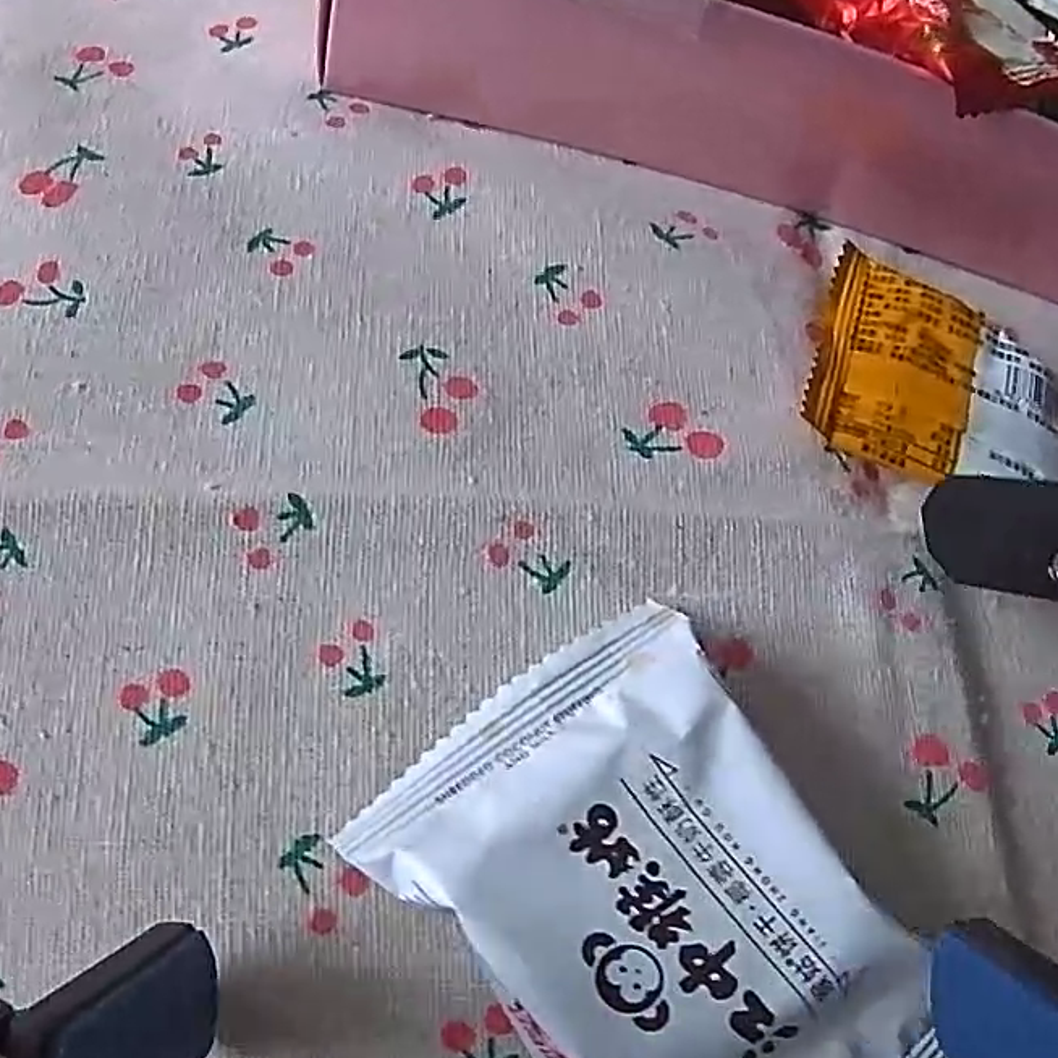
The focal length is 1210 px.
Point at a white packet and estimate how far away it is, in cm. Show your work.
Position in the image: (730, 1026)
Endpoints: (536, 1049), (814, 825)
Size in the image = √((814 - 536)² + (1049 - 825)²) = 357 px
Physical size ≈ 4.9 cm
Depth = focal length · physical size / size in the image = 1210 · 4.9 / 357 = 16.6 cm
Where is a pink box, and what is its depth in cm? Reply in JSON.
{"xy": [505, 33], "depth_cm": 20.7}
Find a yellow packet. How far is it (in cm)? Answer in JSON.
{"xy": [919, 384], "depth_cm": 21.5}
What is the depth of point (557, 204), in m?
0.223
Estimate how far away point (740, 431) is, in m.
0.212
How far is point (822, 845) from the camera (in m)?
0.165
